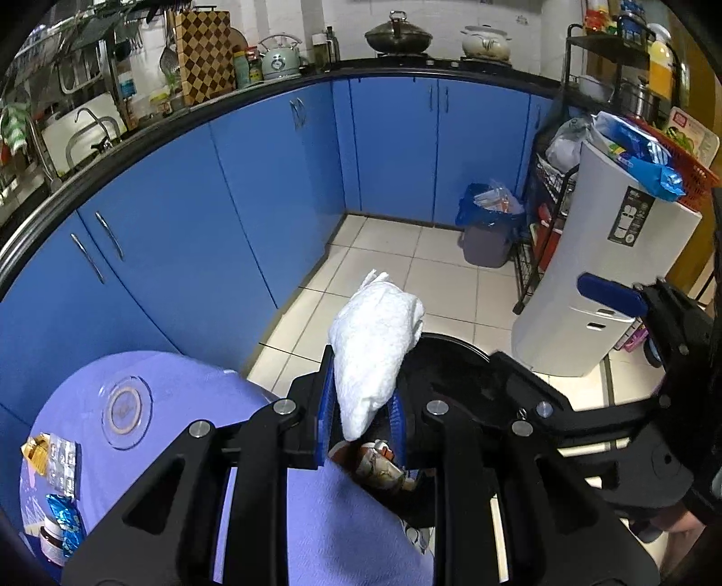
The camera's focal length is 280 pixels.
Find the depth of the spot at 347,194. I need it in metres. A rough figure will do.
1.38
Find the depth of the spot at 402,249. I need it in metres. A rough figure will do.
1.26
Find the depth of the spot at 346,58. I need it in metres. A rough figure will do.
1.23
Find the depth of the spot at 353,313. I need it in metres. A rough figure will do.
0.11
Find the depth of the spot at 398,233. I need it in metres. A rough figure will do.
1.35
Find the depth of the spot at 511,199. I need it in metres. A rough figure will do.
0.93
